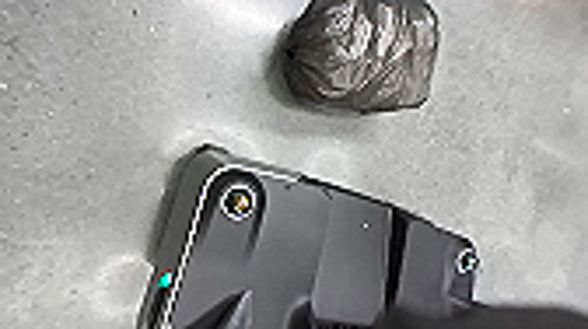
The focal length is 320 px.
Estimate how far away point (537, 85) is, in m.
1.271
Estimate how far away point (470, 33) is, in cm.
110.4
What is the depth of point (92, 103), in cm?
67.4
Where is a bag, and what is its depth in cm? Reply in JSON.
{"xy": [358, 57], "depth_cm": 64.6}
